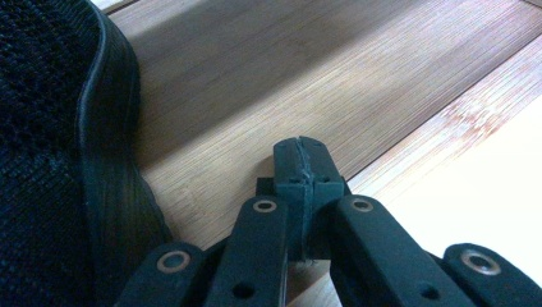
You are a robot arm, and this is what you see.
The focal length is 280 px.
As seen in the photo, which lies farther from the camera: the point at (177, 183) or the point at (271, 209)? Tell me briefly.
The point at (177, 183) is further away.

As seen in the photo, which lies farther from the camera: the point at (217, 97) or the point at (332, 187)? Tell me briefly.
The point at (217, 97) is further away.

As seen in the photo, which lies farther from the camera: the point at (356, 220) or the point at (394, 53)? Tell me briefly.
The point at (394, 53) is further away.

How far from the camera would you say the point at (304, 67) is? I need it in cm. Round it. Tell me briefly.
15 cm.

